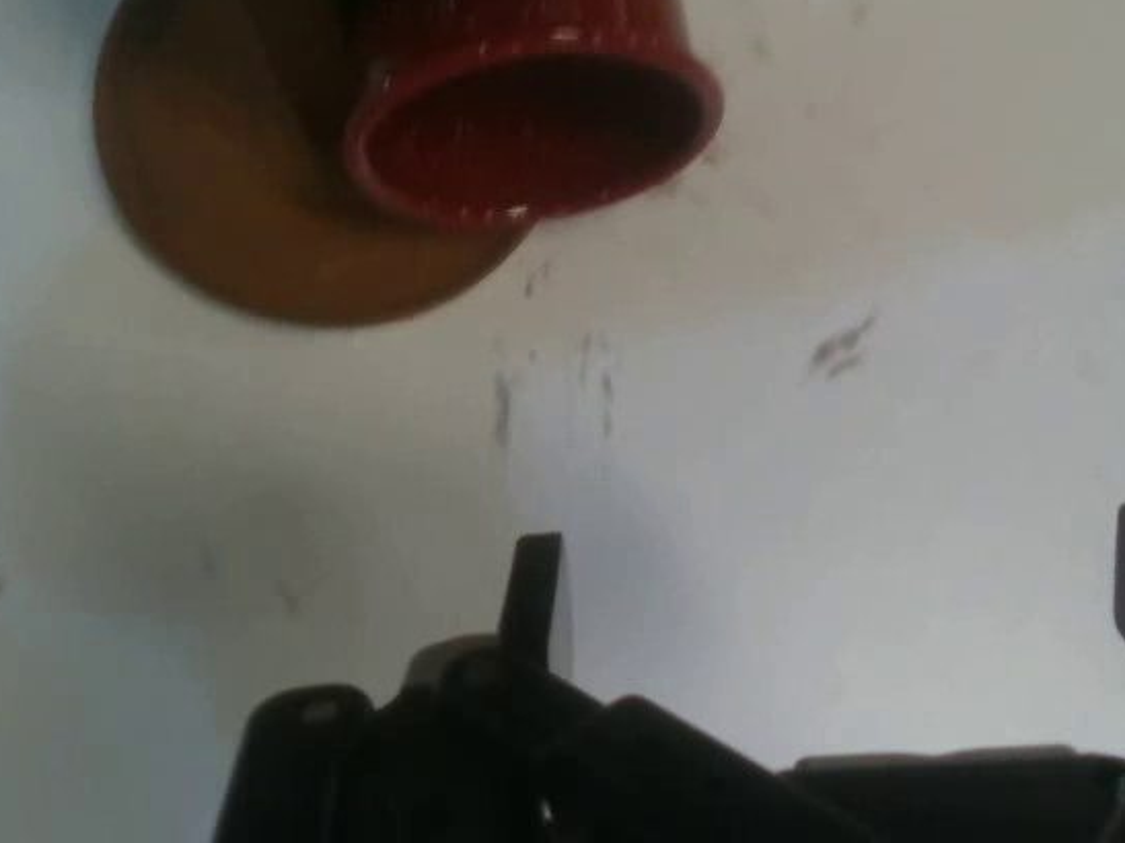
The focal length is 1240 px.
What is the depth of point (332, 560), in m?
0.370
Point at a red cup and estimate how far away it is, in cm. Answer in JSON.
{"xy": [539, 91], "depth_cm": 36.4}
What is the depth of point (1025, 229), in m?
0.412
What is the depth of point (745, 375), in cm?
39.3
